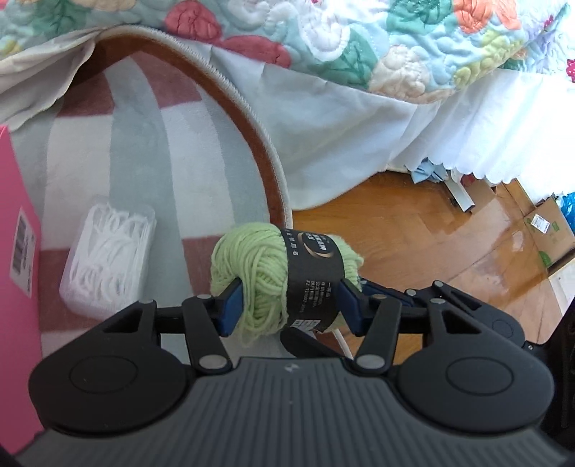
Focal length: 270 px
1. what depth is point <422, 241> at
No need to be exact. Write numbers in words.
forty-one centimetres
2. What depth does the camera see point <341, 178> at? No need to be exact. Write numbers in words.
thirty-one centimetres
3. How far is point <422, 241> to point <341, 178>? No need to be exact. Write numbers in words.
twenty-one centimetres
